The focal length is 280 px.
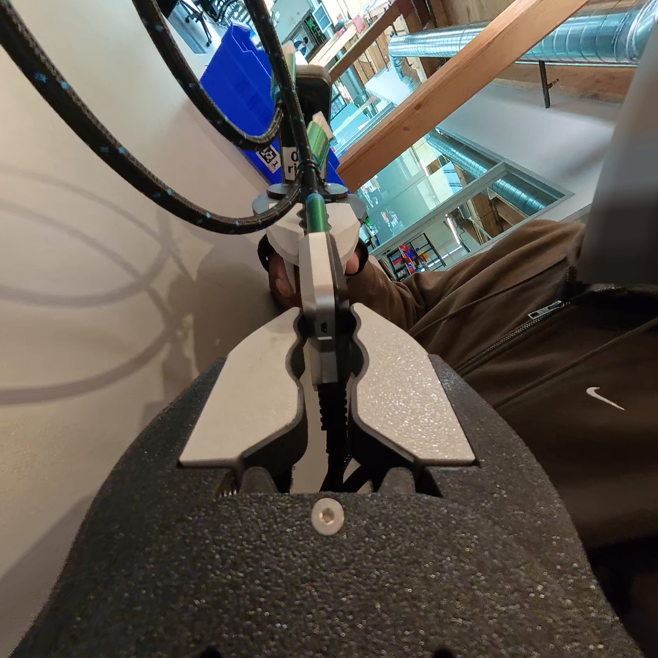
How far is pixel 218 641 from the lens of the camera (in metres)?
0.037

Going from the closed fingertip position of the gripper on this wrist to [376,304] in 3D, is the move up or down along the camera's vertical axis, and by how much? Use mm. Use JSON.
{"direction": "up", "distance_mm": 27}

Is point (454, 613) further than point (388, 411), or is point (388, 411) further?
point (388, 411)

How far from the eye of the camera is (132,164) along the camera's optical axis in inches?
2.91

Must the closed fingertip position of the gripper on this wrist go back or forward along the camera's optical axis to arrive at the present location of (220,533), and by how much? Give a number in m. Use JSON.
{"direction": "back", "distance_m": 0.096}

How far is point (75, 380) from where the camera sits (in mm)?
127

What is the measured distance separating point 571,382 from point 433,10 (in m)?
6.450

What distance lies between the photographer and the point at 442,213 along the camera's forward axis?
3.057m

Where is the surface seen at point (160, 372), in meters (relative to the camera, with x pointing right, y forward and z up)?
(-0.098, 0.162, -0.026)

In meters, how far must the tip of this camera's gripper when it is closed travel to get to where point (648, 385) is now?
0.303

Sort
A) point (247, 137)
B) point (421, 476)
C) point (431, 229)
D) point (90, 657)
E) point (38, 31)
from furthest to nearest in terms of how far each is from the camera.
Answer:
point (431, 229) > point (38, 31) > point (247, 137) > point (421, 476) > point (90, 657)

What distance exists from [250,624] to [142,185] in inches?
3.92

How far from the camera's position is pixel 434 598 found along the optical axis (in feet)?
0.134

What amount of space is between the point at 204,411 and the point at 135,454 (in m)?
0.017

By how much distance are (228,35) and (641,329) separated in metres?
0.574

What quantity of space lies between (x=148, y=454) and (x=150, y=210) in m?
0.224

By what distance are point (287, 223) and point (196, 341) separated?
0.103 meters

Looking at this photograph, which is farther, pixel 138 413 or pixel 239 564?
pixel 138 413

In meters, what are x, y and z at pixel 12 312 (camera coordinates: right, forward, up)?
(-0.139, 0.121, 0.007)

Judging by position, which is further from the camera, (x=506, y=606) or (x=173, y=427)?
(x=173, y=427)

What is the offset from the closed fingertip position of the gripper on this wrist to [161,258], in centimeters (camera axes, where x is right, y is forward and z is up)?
(-12.3, 6.1, 4.2)

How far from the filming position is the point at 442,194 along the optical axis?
4.207m

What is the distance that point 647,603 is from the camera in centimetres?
19.2

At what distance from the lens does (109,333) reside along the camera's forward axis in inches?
5.87

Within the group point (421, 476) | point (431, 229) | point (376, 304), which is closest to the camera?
point (421, 476)

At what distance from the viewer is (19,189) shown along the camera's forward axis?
0.148 m

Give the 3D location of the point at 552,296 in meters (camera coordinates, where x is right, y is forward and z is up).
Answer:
(0.277, 0.342, 0.040)
